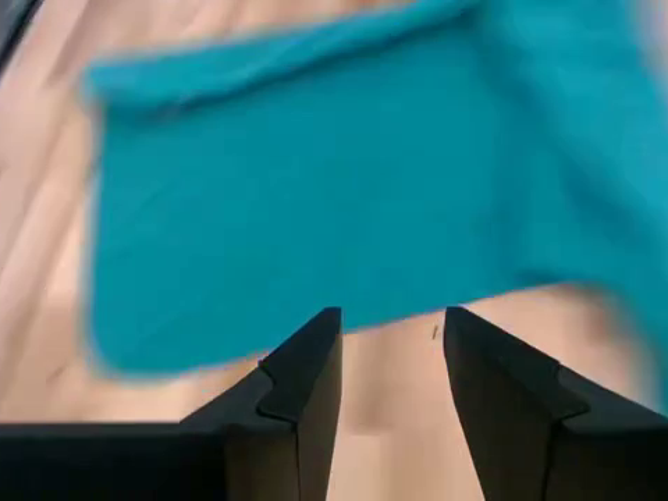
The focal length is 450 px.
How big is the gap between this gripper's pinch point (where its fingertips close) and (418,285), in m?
0.190

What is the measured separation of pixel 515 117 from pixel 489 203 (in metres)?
0.076

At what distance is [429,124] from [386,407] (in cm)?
20.7

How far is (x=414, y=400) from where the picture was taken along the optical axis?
0.270 m

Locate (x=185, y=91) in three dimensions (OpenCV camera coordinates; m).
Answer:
(-0.125, -0.135, 0.389)

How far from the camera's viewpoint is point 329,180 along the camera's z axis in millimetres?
337

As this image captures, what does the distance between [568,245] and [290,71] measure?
0.258 metres

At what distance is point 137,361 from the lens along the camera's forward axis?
307 millimetres

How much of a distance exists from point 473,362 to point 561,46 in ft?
1.169

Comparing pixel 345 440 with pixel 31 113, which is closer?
pixel 345 440

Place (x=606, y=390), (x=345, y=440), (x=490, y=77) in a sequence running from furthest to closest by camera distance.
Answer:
(x=490, y=77) → (x=345, y=440) → (x=606, y=390)

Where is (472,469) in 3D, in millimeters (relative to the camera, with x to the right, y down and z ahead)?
(79, 124, 251)

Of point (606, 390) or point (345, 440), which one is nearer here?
point (606, 390)

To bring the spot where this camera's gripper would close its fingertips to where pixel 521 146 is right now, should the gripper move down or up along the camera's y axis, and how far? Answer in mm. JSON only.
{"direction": "up", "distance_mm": 93}

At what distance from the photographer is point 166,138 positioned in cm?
37.8

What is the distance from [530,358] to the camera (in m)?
0.076

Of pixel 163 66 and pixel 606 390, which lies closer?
pixel 606 390

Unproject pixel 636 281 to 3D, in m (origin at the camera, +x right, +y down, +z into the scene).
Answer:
(0.186, 0.019, 0.268)

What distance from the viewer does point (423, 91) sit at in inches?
13.98

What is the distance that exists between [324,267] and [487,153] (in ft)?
0.472

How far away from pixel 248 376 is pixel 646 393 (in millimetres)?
274

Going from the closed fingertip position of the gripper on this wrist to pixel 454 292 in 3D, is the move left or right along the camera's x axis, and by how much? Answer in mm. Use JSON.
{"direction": "right", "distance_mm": 62}

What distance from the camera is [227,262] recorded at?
12.72 inches

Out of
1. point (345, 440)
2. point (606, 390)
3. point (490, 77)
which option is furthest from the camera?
point (490, 77)

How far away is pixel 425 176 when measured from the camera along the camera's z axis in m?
0.325

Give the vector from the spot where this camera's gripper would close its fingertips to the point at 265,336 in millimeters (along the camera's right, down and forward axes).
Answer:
(-60, 37, 189)

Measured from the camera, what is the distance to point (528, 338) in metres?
0.273
